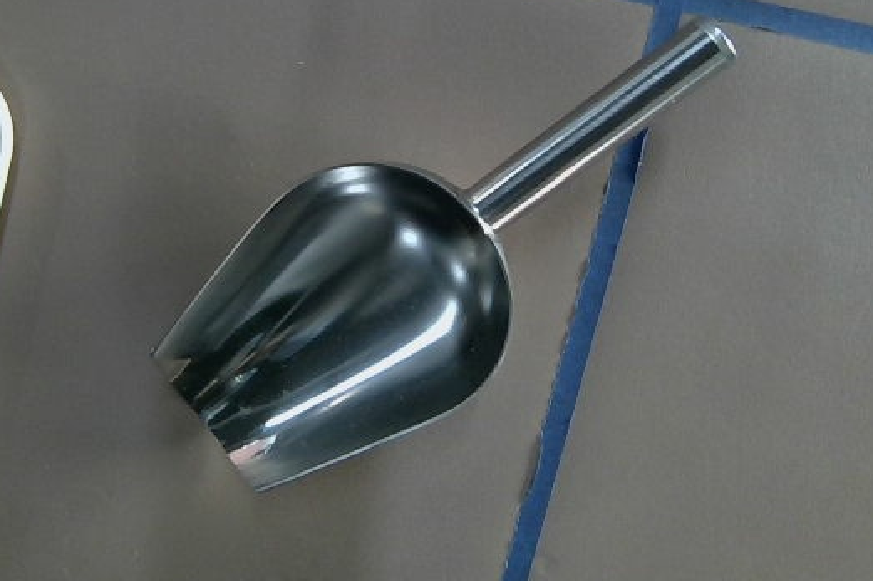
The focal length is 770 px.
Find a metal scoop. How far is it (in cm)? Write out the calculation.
Position in the image: (351, 322)
Edges: (208, 425), (718, 30)
Size in the image = sqrt((718 - 208)^2 + (425 - 30)^2) = 645 px
Real size: about 23.9 cm
Distance = focal length * real size / size in the image = 770 * 23.9 / 645 = 28.5 cm
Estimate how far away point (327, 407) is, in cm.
29.5
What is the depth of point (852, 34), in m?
0.290
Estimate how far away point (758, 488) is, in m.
0.303
